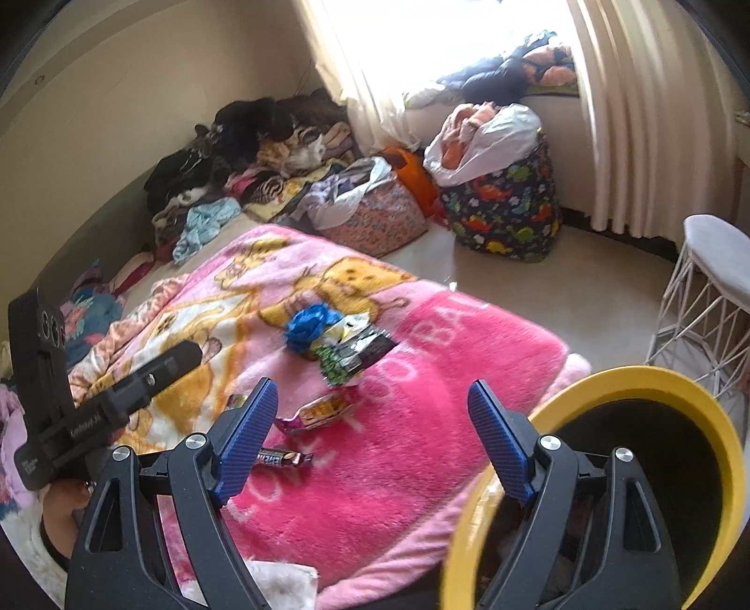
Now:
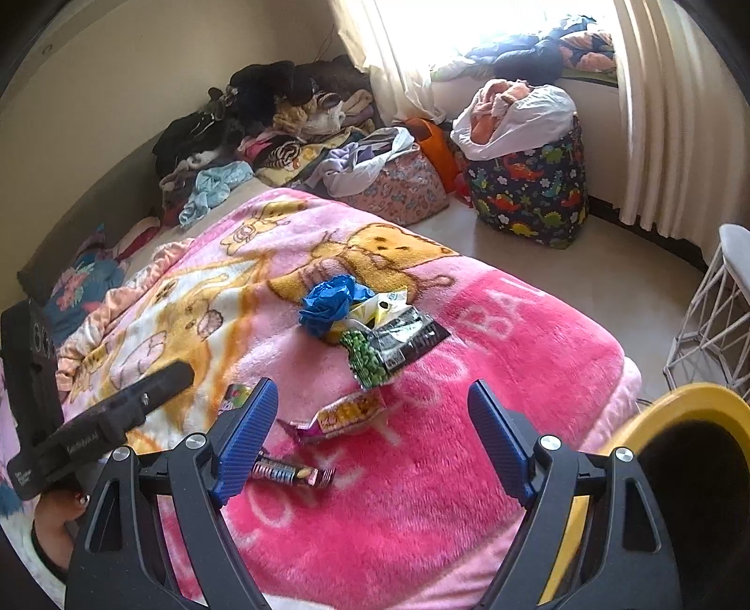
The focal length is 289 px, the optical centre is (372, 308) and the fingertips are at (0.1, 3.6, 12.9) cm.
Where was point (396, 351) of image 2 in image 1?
[353, 358]
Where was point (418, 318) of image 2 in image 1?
[373, 333]
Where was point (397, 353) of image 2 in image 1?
[355, 359]
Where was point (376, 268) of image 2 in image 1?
[346, 296]
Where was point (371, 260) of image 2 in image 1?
[342, 289]
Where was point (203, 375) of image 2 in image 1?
[207, 390]
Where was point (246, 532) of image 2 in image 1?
[244, 508]
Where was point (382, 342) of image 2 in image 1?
[343, 352]
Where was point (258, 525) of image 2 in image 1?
[254, 501]
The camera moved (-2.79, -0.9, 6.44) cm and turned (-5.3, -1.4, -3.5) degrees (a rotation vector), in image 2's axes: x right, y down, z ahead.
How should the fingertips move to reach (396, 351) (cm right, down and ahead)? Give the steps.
Same point in image 1: (353, 358)
Lens distortion: small
Without the rotation = (353, 358) rotated by (5.3, 1.4, 3.5) degrees = (358, 330)
Parallax in x = 358 - 396 = -38 px
Pixels from centre = 358 - 372 = -14 px
Depth = (focal length × move right - pixels from centre × move ahead) / parallax = (289 × (-2.79) - (-14) × 6.44) / (-38) = (-806.31 - (-90.16)) / (-38) = -716.15 / (-38) = 18.8 cm
Right of the camera = (x - centre x) × depth / focal length = (396 - 372) × 18.8 / 289 = 1.6 cm
Down from the camera = (y - centre y) × depth / focal length = (351 - 308) × 18.8 / 289 = 2.8 cm
Offset = (right, down, depth) - fingertips = (1.6, 2.8, 18.8) - (0.1, 3.6, 12.9) = (1.5, -0.8, 5.9) cm
Between the fingers? no
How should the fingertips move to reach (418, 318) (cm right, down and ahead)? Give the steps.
Same point in image 1: (373, 333)
Lens distortion: small
Without the rotation = (373, 333) rotated by (5.3, 1.4, 3.5) degrees = (379, 306)
Parallax in x = 379 - 418 = -39 px
Pixels from centre = 379 - 372 = 7 px
Depth = (focal length × move right - pixels from centre × move ahead) / parallax = (289 × (-2.79) - 7 × 6.44) / (-39) = (-806.31 - 45.08) / (-39) = -851.39 / (-39) = 21.8 cm
Right of the camera = (x - centre x) × depth / focal length = (418 - 372) × 21.8 / 289 = 3.5 cm
Down from the camera = (y - centre y) × depth / focal length = (318 - 308) × 21.8 / 289 = 0.8 cm
Offset = (right, down, depth) - fingertips = (3.5, 0.8, 21.8) - (0.1, 3.6, 12.9) = (3.4, -2.8, 8.9) cm
Between the fingers? no
